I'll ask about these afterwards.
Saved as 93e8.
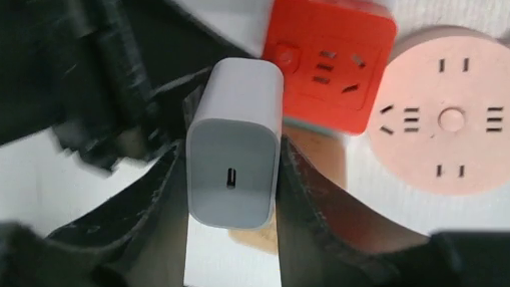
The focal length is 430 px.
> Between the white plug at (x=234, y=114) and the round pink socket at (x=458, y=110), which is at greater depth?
The round pink socket
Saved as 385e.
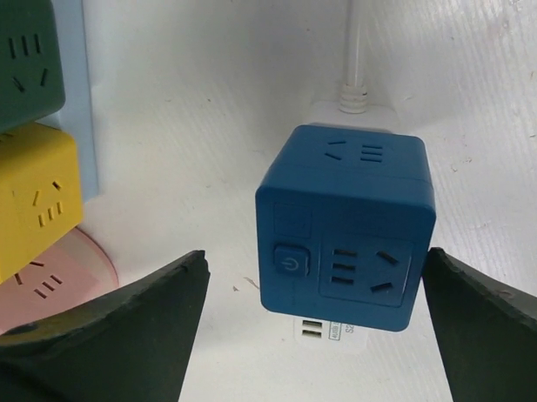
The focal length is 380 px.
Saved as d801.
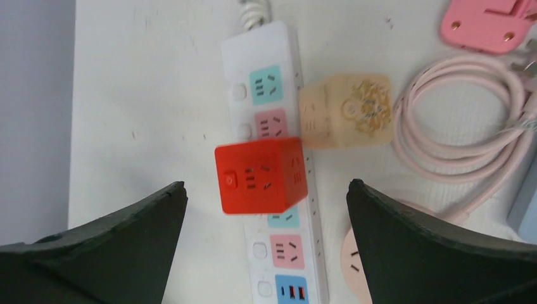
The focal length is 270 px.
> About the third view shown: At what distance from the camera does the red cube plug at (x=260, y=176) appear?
21.5 cm
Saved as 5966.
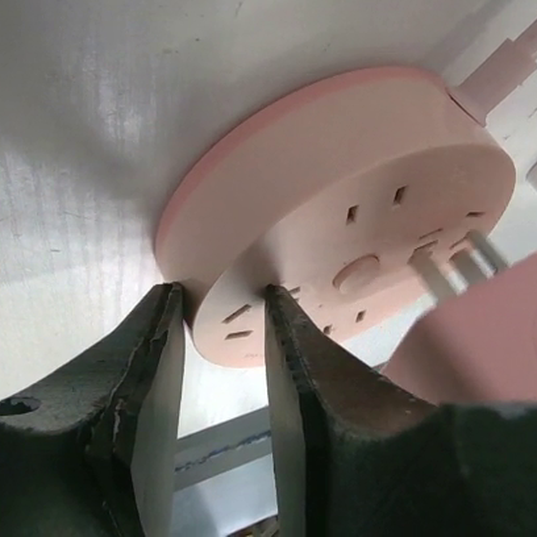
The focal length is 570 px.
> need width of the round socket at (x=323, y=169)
8.2 cm
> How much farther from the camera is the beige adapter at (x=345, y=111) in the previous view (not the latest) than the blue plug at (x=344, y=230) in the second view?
7.3 cm
